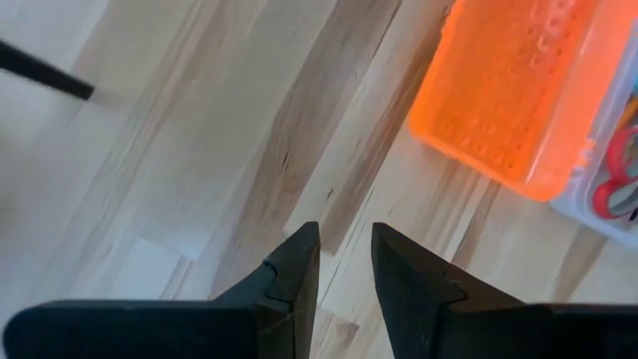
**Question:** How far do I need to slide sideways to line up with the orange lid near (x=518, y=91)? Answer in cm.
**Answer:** 14.9 cm right

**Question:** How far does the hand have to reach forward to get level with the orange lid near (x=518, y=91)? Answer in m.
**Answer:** 0.173 m

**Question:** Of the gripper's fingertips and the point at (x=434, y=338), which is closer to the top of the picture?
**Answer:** the gripper's fingertips

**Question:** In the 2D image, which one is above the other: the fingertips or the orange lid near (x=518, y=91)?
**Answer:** the orange lid near (x=518, y=91)

